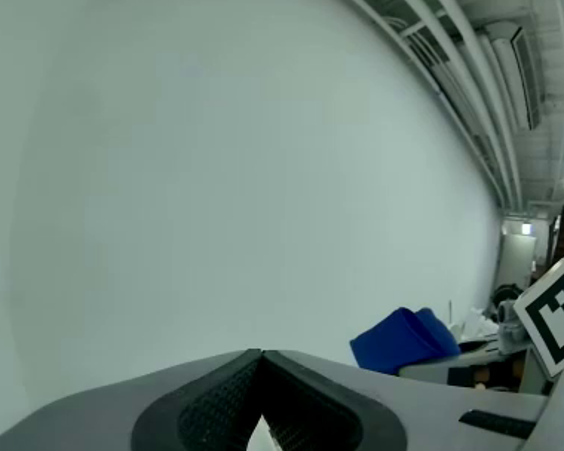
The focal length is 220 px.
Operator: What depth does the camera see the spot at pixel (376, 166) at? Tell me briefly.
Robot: Depth: 120.2 cm.
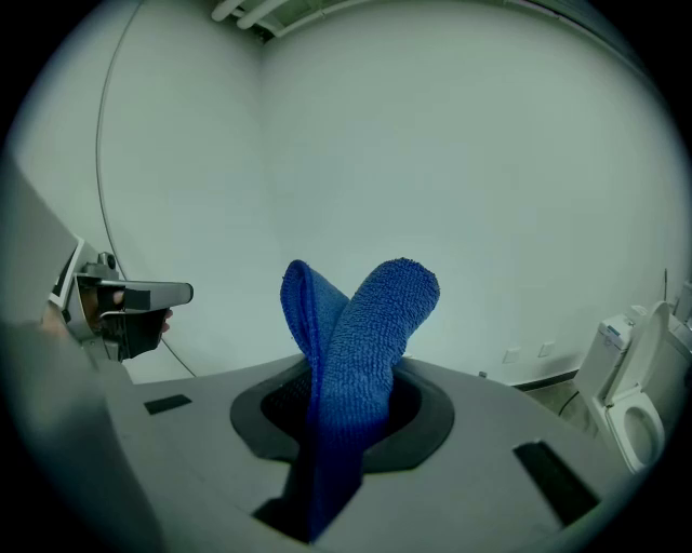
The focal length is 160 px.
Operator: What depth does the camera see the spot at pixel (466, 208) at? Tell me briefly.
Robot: Depth: 56.4 cm.
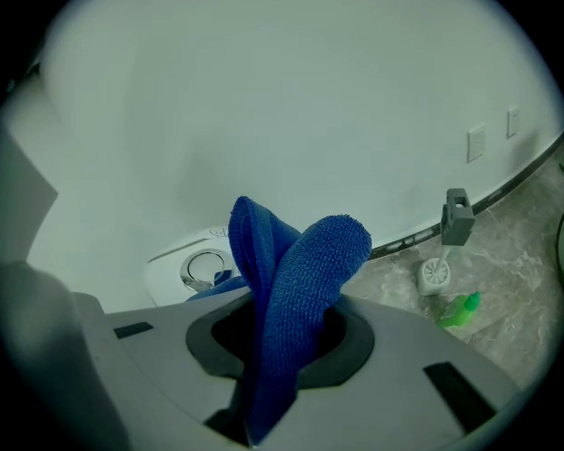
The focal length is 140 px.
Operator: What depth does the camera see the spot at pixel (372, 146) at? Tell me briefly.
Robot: Depth: 24.3 cm.
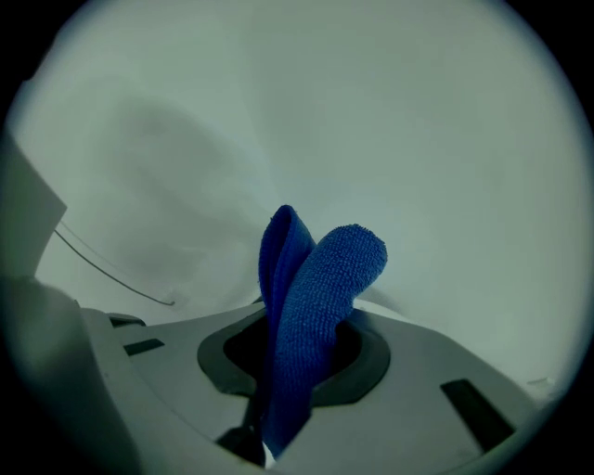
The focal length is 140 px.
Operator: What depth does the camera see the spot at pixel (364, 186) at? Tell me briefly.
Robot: Depth: 28.9 cm.
